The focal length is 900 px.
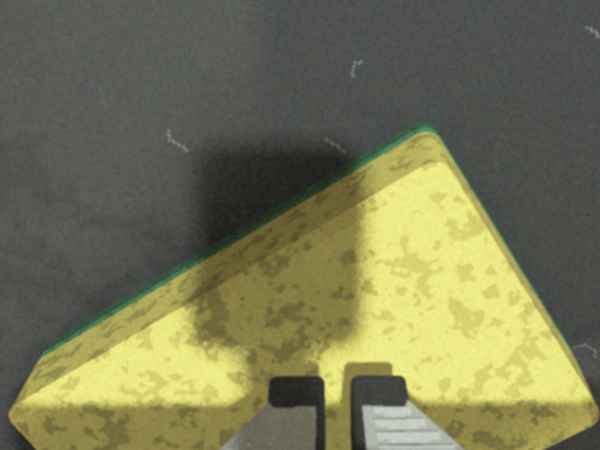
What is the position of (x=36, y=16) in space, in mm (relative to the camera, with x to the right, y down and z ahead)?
(-51, -41, 177)

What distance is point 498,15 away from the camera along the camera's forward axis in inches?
6.80

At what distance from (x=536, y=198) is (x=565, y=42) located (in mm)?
33

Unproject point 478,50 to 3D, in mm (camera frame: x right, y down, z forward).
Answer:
(35, -34, 176)

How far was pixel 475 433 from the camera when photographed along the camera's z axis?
178 mm

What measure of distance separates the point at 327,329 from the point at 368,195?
1.07 inches

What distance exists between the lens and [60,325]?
204 mm

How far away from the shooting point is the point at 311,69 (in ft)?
0.586

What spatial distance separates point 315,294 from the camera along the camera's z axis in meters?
0.167

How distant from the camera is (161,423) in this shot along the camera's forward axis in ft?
0.589

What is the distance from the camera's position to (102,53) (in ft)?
0.587

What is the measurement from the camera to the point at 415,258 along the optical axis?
0.535 ft

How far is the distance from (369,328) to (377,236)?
19 mm

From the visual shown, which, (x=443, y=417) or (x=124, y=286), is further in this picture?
(x=124, y=286)
